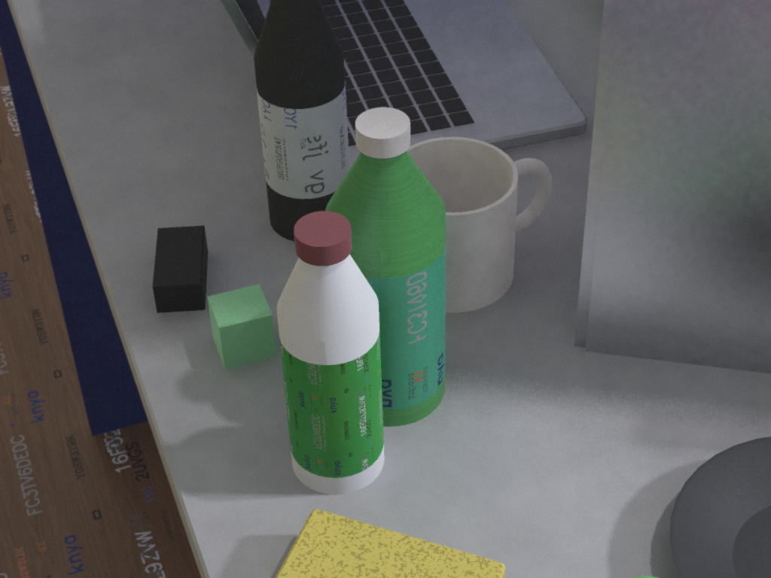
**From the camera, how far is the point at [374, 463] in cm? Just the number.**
84.5

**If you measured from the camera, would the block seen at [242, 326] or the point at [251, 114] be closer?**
block seen at [242, 326]

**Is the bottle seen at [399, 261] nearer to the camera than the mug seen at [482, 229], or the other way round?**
bottle

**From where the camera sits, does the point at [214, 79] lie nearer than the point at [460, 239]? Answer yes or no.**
No.

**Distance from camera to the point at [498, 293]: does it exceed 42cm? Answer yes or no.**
Yes.

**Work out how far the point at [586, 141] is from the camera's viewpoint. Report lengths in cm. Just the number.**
110.8

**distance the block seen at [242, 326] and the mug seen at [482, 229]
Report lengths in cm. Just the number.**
16.6

